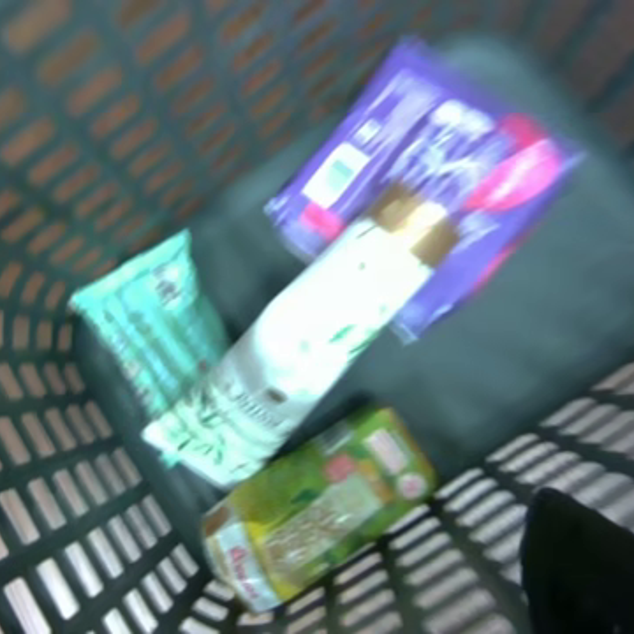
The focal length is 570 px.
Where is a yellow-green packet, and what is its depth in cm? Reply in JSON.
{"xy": [294, 520], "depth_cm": 31.7}
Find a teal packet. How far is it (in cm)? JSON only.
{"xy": [147, 309], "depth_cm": 36.3}
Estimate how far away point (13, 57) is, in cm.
20.1
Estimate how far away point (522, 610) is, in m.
0.215
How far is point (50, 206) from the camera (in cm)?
28.7
